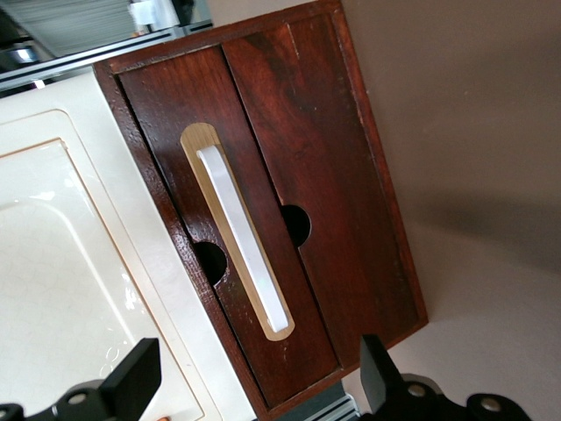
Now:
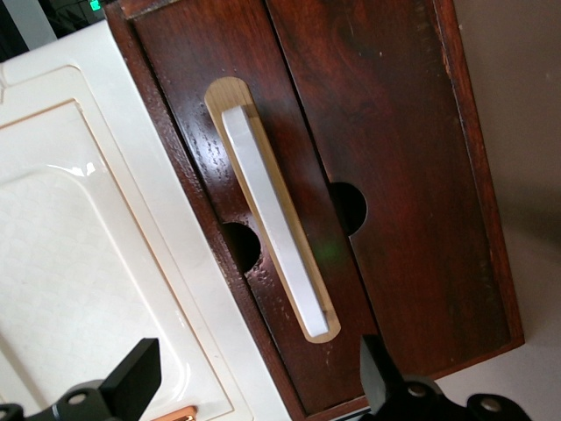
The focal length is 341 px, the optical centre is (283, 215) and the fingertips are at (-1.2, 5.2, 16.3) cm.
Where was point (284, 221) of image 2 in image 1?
[252, 236]
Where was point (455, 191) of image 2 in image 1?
[372, 209]
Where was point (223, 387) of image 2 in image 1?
[195, 394]
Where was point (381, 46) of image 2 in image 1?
[315, 103]
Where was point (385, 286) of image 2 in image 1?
[327, 286]
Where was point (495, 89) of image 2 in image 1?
[394, 136]
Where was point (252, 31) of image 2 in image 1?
[218, 88]
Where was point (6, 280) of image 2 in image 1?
out of view
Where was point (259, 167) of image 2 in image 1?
[231, 193]
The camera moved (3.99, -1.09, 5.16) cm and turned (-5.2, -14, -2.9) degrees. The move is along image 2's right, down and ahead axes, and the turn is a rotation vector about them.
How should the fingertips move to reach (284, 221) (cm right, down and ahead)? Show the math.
Match in image 1: (252, 236)
Lens distortion: small
Corrected for the turn = (252, 236) rotated by (5.2, 14, 2.9) degrees = (336, 205)
Parallax in x = 336 − 284 = 52 px
Pixels from centre = 336 − 283 = 53 px
Depth = (focal length × move right − pixels from centre × move ahead) ÷ parallax = (341 × 3.99 − 53 × 5.16) ÷ 52 = (1360.59 − 273.48) ÷ 52 = 1087.11 ÷ 52 = 20.9 cm
Right of the camera = (x − centre x) × depth ÷ focal length = (284 − 283) × 20.9 ÷ 341 = 0.1 cm
Down from the camera = (y − centre y) × depth ÷ focal length = (221 − 215) × 20.9 ÷ 341 = 0.4 cm
From the fingertips = (right, down, depth) − fingertips = (0.1, 0.4, 20.9) − (-1.2, 5.2, 16.3) = (1.3, -4.8, 4.6) cm
Between the fingers? no
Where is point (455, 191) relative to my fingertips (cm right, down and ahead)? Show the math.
Match in image 1: (372, 209)
Lens distortion: small
Corrected for the turn = (372, 209) rotated by (5.2, 14, 2.9) degrees = (471, 183)
Parallax in x = 471 − 455 = 16 px
Pixels from centre = 471 − 283 = 188 px
Depth = (focal length × move right − pixels from centre × move ahead) ÷ parallax = (341 × 3.99 − 188 × 5.16) ÷ 16 = (1360.59 − 970.08) ÷ 16 = 390.51 ÷ 16 = 24.4 cm
Right of the camera = (x − centre x) × depth ÷ focal length = (455 − 283) × 24.4 ÷ 341 = 12.3 cm
Down from the camera = (y − centre y) × depth ÷ focal length = (191 − 215) × 24.4 ÷ 341 = -1.7 cm
From the fingertips = (right, down, depth) − fingertips = (12.3, -1.7, 24.4) − (-1.2, 5.2, 16.3) = (13.5, -6.9, 8.1) cm
Between the fingers? no
